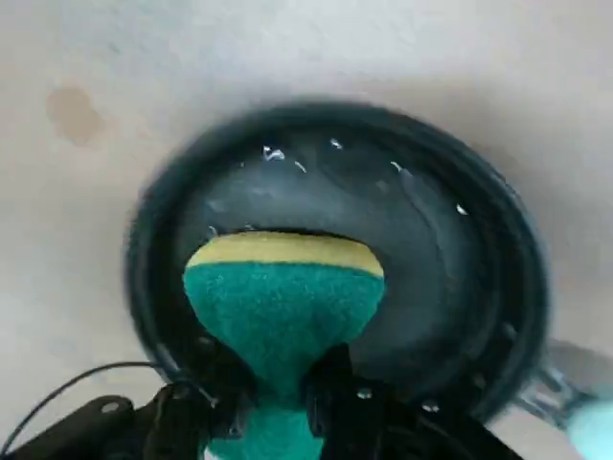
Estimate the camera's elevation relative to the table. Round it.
15 centimeters
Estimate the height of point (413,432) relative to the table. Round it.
7 centimeters
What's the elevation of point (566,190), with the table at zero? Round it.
0 centimeters
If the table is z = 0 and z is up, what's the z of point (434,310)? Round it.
0 centimeters
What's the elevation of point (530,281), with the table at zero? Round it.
2 centimeters
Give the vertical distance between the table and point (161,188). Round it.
2 centimeters
